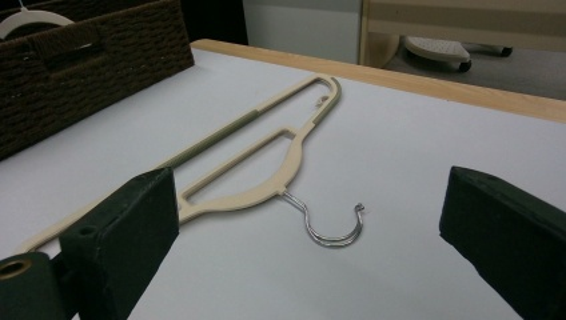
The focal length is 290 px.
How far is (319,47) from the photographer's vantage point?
1.583m

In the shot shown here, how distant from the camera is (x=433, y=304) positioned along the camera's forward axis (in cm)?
19.0

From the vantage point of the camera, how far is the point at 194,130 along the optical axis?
37.7 centimetres

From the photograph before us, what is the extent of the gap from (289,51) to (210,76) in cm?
133.1

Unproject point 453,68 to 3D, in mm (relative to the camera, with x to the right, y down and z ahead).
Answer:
(993, -535, 1668)

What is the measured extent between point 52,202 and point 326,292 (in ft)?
0.955

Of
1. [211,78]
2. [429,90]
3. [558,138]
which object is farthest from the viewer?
[211,78]

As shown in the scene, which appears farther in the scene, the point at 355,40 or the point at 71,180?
the point at 355,40

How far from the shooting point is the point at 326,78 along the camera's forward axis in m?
0.437

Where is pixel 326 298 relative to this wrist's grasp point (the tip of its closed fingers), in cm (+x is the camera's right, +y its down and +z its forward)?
(2.2, 8.7, 8.8)

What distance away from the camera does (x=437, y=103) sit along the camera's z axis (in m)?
0.365

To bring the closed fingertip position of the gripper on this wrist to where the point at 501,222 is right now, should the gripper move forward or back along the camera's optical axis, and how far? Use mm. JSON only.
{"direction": "back", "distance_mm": 40}

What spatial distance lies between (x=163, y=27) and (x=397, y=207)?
1.490 ft

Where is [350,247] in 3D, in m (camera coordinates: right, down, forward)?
(0.054, 0.068, 0.228)

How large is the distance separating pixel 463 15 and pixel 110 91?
131.8 centimetres

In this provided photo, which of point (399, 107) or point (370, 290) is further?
point (399, 107)

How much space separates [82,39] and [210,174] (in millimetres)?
281

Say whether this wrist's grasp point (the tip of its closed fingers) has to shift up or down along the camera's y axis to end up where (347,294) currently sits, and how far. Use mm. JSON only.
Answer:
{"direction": "down", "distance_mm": 85}

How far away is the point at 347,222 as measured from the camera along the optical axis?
0.809 ft

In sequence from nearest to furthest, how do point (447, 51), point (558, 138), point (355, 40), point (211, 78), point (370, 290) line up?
point (370, 290), point (558, 138), point (211, 78), point (355, 40), point (447, 51)

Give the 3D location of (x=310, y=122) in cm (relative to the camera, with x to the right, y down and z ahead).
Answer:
(3.5, -4.8, 35.8)

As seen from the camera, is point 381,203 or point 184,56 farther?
point 184,56

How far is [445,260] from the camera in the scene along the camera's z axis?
0.212 meters

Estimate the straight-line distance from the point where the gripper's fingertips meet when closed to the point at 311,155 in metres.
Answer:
0.206

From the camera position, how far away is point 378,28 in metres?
1.385

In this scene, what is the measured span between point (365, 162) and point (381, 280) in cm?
12.7

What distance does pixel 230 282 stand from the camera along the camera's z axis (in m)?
0.216
